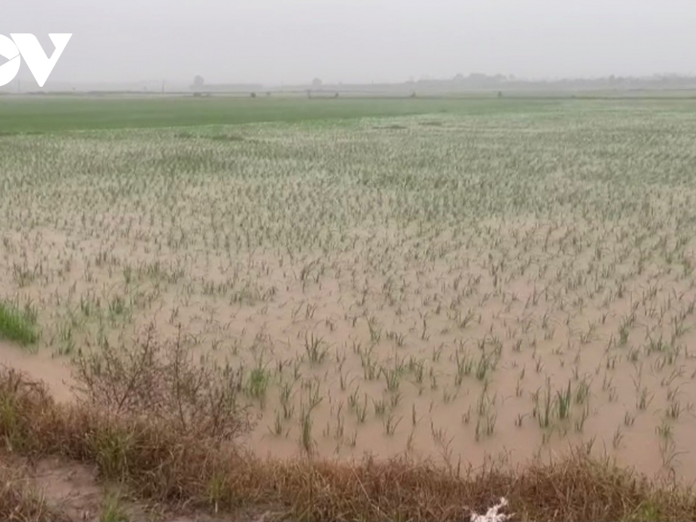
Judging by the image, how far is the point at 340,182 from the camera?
11.5 m

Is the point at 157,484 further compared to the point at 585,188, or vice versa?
the point at 585,188

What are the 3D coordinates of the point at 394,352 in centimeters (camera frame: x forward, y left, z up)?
(467, -30, -57)

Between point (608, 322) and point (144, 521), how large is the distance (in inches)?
138

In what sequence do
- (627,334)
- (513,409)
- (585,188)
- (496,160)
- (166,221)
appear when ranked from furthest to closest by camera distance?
(496,160) > (585,188) > (166,221) > (627,334) > (513,409)

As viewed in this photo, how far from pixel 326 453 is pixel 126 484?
97 cm

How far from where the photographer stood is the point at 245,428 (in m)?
3.58

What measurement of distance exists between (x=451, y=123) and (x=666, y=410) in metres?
25.3

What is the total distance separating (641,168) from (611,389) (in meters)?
10.1

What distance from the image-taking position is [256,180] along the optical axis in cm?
1191

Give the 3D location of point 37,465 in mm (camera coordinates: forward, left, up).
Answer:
(3064, 1272, -837)

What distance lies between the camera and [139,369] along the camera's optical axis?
3.71 m

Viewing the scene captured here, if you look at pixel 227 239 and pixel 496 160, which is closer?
pixel 227 239

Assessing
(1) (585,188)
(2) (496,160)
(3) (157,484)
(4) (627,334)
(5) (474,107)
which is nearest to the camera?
(3) (157,484)

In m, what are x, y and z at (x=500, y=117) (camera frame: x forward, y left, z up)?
(32.87, -6.78, 6.38)

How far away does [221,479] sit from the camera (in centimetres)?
284

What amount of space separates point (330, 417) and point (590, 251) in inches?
160

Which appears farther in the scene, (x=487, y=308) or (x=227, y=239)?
(x=227, y=239)

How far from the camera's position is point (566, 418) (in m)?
3.76

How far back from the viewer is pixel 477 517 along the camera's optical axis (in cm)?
264

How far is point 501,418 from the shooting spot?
3.81 meters

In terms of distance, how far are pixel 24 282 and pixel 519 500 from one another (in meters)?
4.79

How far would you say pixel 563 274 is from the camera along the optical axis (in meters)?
6.23
